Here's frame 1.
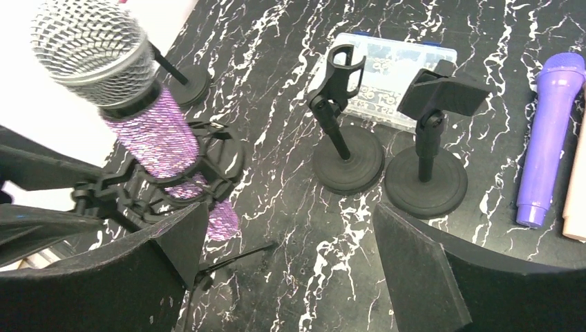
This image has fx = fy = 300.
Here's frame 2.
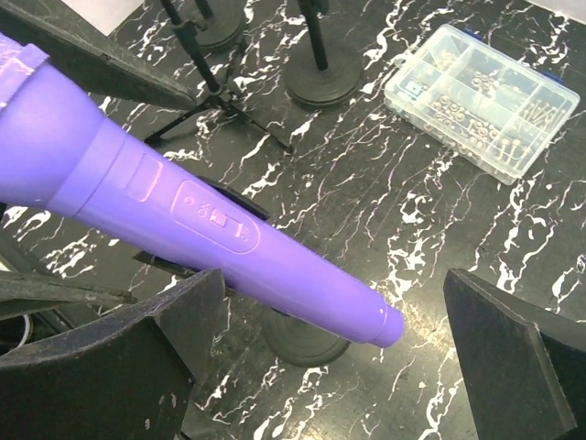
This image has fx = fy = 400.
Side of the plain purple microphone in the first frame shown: right.
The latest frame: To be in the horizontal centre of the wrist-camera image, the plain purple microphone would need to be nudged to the right.
